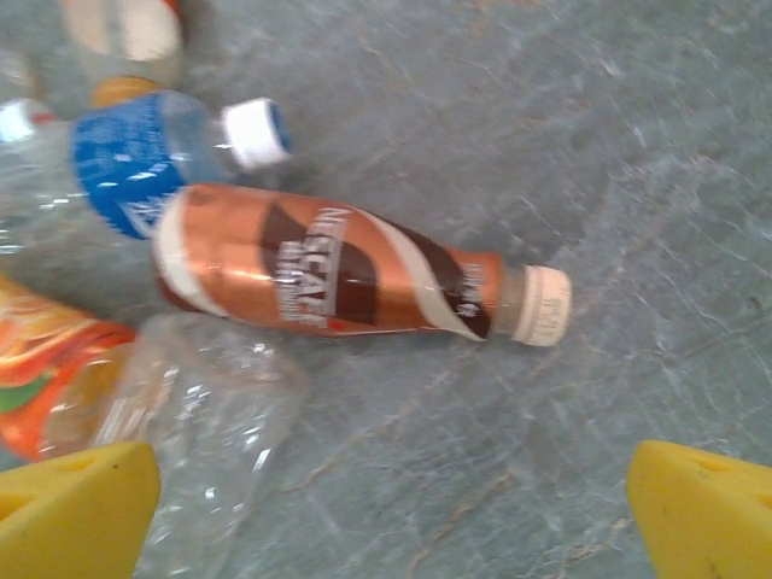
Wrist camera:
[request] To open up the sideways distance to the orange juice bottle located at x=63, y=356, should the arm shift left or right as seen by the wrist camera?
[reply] Right.
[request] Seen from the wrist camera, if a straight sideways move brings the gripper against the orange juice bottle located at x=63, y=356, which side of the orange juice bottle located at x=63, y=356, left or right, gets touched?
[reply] Right.
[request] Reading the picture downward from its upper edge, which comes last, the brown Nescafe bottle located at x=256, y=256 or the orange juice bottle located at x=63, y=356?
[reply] The orange juice bottle.
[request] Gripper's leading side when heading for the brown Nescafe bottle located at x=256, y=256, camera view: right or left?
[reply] Left.
